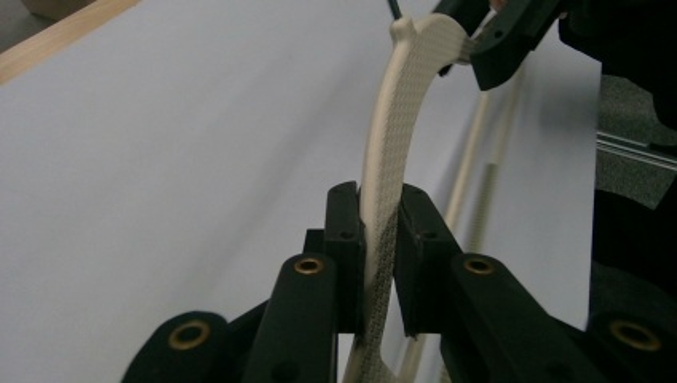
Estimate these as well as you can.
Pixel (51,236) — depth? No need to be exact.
23 centimeters
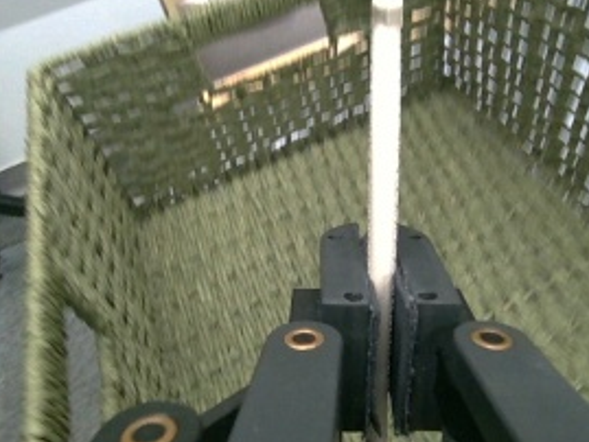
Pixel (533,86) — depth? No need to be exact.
27 centimeters
